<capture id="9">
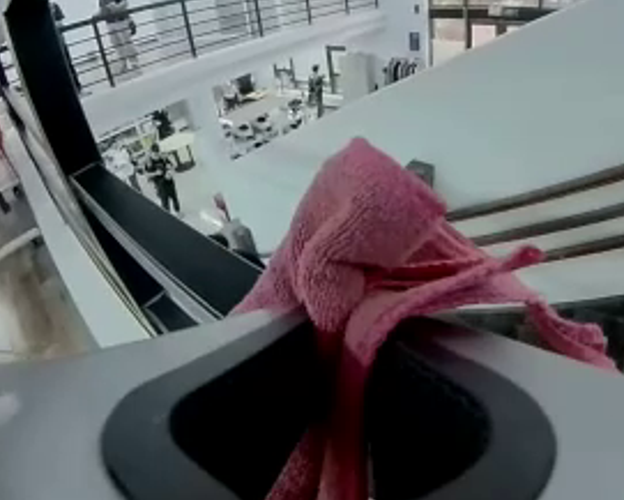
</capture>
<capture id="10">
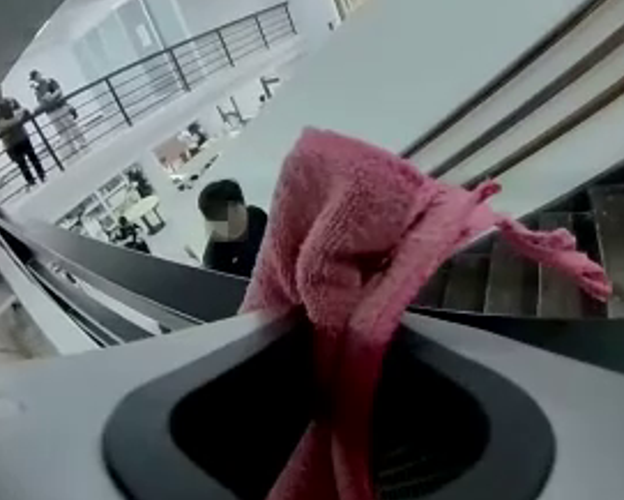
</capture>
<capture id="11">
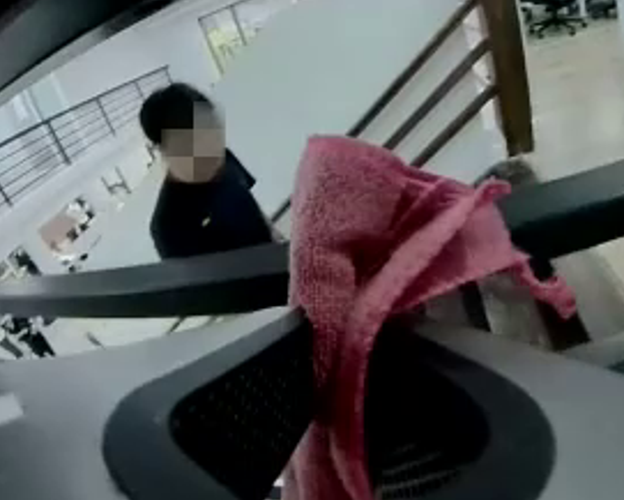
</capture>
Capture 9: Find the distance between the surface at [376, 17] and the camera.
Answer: 19.7 feet
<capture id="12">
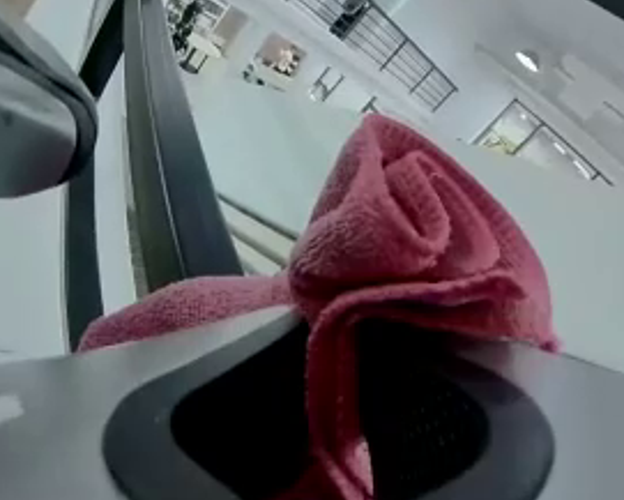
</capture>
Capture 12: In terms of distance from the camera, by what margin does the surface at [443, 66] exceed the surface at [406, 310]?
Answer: 19.3 feet
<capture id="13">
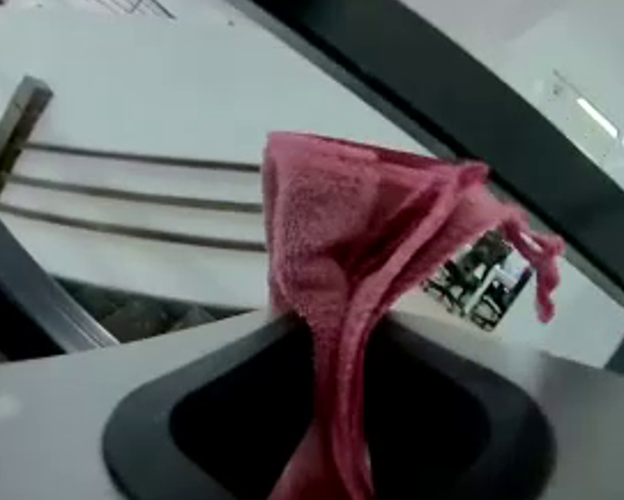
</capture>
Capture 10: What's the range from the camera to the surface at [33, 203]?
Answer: 12.2 feet
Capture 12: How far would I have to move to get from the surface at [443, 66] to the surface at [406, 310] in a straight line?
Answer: 24.3 feet
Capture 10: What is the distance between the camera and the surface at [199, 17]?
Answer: 16.5 feet
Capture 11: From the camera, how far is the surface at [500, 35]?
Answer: 3.4 feet
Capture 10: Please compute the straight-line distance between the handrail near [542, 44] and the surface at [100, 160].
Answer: 16.5 feet
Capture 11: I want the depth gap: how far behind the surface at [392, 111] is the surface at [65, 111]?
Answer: 11.0 feet
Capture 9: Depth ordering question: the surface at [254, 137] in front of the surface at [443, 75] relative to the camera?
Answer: nope
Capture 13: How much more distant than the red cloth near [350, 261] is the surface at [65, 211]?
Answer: 4.8 feet
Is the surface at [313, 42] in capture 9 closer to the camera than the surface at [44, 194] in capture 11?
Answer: nope
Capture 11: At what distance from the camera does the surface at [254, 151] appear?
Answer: 5.6 feet
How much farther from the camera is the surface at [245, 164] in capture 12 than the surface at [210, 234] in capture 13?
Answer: 3.2 feet
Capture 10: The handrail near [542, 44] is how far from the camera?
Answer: 3.1 feet
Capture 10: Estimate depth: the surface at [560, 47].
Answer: 3.0 feet
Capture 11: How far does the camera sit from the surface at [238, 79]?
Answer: 4.8 feet
